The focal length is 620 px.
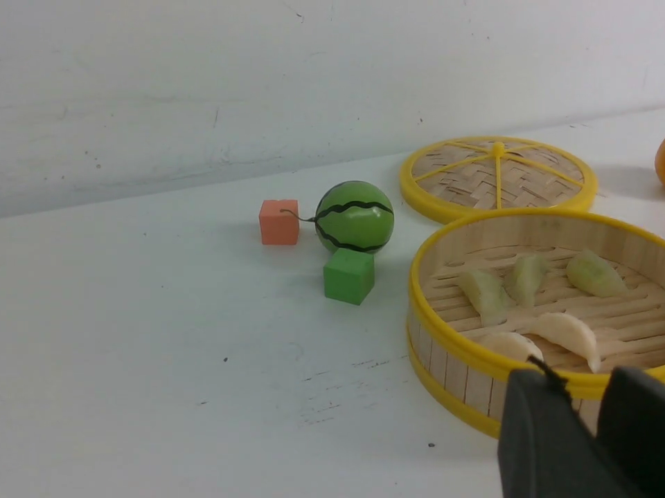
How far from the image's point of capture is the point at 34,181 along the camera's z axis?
73.0 cm

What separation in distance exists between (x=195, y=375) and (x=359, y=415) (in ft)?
0.438

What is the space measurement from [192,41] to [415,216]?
31.4cm

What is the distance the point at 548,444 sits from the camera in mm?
85

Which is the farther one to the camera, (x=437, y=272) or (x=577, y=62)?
(x=577, y=62)

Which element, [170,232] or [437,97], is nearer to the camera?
[170,232]

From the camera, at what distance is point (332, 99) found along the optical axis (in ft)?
2.572

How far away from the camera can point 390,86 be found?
798 millimetres

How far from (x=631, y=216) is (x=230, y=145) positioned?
0.466m

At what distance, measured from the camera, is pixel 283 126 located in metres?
0.784

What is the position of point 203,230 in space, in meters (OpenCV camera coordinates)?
(-0.141, -0.020, 0.680)

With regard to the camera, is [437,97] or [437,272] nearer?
[437,272]

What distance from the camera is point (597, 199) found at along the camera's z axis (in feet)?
2.302

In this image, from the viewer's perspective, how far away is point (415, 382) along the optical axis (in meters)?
0.468

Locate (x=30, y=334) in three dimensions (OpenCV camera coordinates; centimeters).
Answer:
(-25.9, 7.4, 53.8)

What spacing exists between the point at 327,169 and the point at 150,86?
23.6 centimetres

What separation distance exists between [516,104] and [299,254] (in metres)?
0.424

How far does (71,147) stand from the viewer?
0.723 meters

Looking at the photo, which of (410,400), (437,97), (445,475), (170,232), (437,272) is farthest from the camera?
(437,97)

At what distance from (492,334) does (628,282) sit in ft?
0.473

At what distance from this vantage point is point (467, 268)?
0.528 meters

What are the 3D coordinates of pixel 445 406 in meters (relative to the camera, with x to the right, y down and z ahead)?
(0.080, 0.111, 0.441)

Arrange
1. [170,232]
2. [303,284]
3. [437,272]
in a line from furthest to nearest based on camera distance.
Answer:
[170,232] > [303,284] > [437,272]
